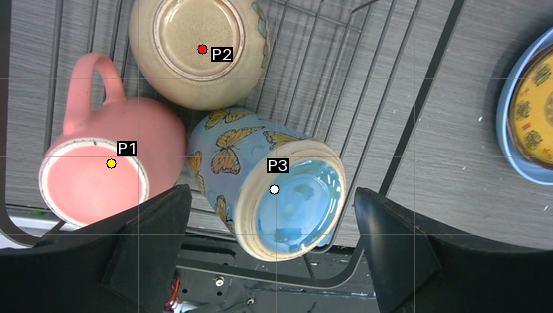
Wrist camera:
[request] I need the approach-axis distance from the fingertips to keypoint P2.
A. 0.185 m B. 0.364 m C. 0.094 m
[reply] C. 0.094 m
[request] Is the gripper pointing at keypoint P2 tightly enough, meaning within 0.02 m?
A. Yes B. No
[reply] B. No
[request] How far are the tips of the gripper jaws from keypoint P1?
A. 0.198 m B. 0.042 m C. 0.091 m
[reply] C. 0.091 m
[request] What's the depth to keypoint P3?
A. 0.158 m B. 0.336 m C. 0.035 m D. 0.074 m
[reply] A. 0.158 m
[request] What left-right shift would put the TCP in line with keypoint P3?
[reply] 0.002 m to the right
